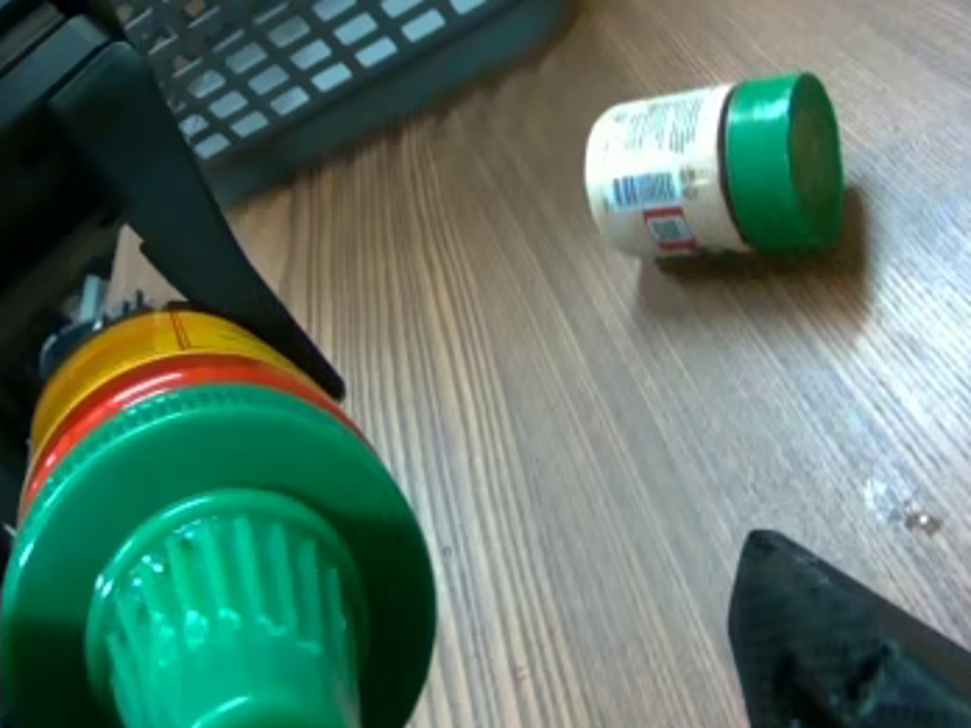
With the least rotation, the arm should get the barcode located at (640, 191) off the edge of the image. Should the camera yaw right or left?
Left
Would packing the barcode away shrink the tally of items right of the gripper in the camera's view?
Yes
